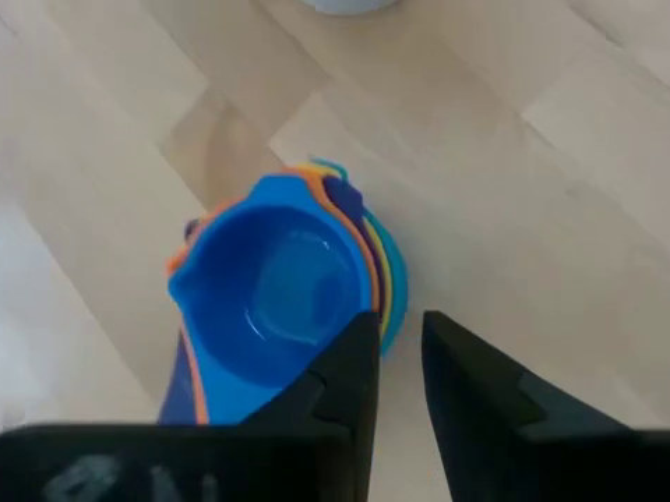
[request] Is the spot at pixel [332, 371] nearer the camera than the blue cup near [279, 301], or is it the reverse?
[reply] the spot at pixel [332, 371]
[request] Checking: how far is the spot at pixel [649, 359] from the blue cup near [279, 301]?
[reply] 0.153 meters
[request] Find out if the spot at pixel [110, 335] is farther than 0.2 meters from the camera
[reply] yep
